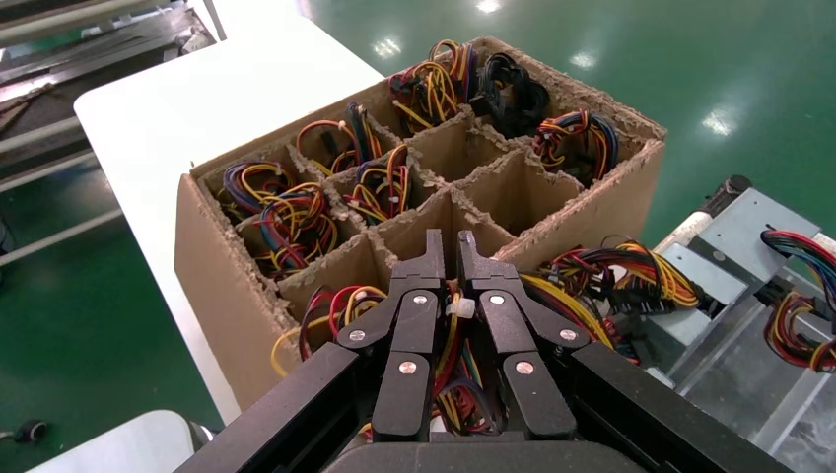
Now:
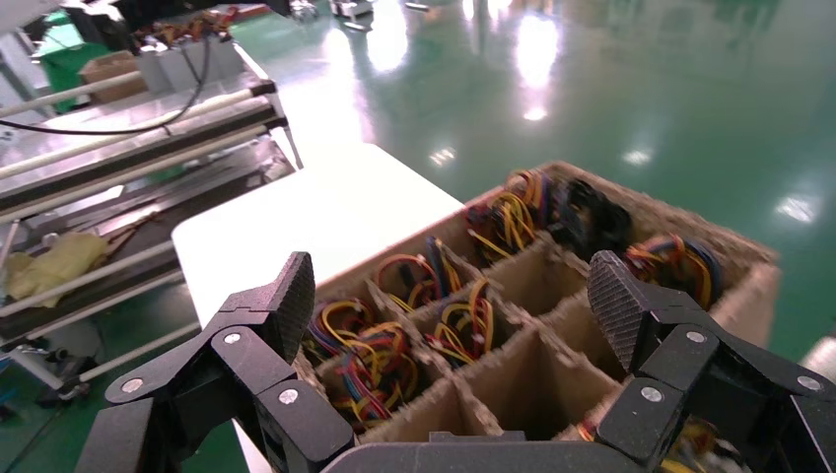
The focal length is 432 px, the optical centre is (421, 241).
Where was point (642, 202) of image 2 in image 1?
[560, 80]
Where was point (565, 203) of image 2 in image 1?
[487, 76]
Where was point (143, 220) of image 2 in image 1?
[36, 92]
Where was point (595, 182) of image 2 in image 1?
[520, 59]
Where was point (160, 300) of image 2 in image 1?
[72, 185]
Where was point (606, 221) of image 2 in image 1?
[527, 98]
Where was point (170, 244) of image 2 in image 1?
[74, 122]
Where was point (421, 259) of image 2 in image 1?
[342, 124]
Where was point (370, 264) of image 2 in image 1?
[290, 129]
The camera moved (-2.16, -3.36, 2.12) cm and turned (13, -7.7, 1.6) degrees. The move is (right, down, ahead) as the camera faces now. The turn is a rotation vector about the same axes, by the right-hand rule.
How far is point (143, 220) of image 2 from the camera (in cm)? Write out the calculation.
Match in image 1: (36, 92)
Lens distortion: small
With the camera's turn undone = (36, 92) rotated by (-13, 7.7, -1.6) degrees = (141, 213)
Shift in y = 213 − 220 = -7 px, too small to triangulate
Estimated depth ≈ 176.6 cm
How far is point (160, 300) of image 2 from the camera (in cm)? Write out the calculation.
Match in image 1: (72, 185)
Lens distortion: small
With the camera's turn undone = (72, 185) rotated by (-13, 7.7, -1.6) degrees = (159, 292)
Shift in y = 292 − 300 = -8 px, too small to triangulate
Estimated depth ≈ 203.3 cm
